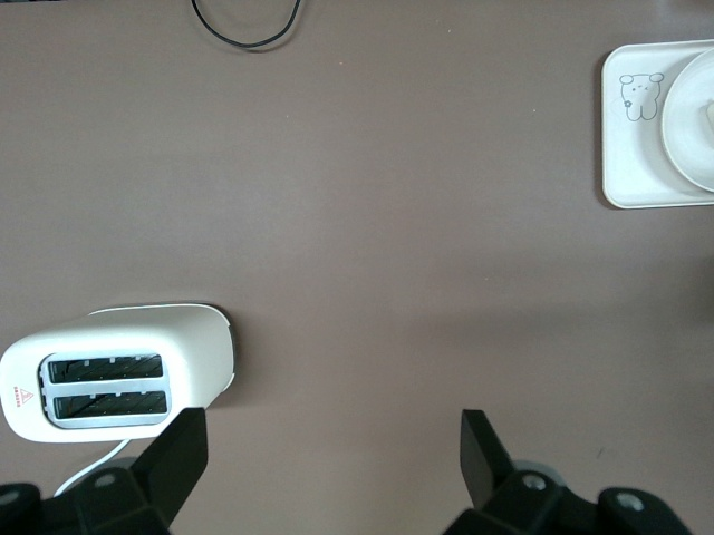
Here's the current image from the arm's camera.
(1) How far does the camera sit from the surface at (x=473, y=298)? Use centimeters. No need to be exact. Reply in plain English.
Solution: From the viewpoint of this photo, the surface at (x=473, y=298) is 63 cm away.
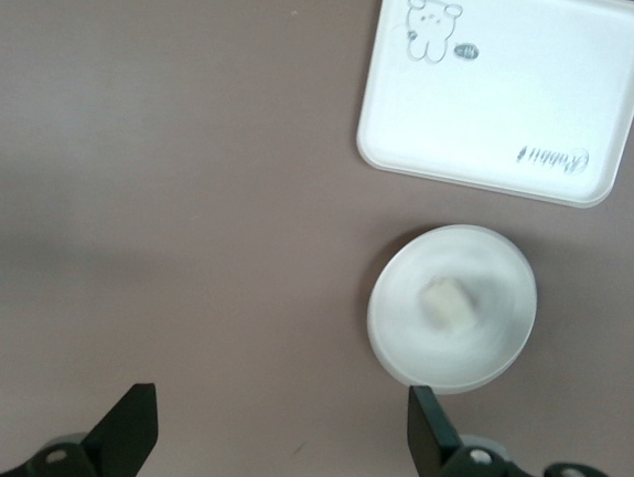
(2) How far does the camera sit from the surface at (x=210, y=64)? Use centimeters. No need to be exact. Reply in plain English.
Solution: From the viewpoint of this photo, the surface at (x=210, y=64) is 45 cm away.
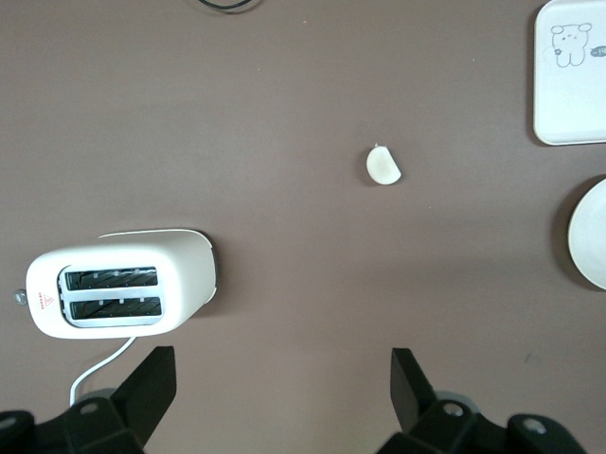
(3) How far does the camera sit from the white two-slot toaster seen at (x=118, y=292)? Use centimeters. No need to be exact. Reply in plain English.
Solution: From the viewpoint of this photo, the white two-slot toaster seen at (x=118, y=292) is 51 cm away.
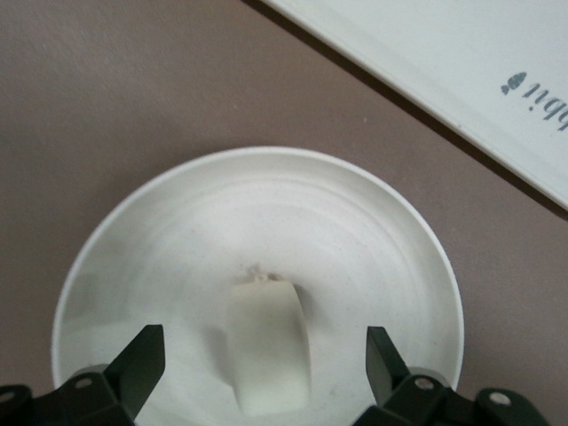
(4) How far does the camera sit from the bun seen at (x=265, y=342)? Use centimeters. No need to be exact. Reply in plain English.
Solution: From the viewpoint of this photo, the bun seen at (x=265, y=342) is 16 cm away.
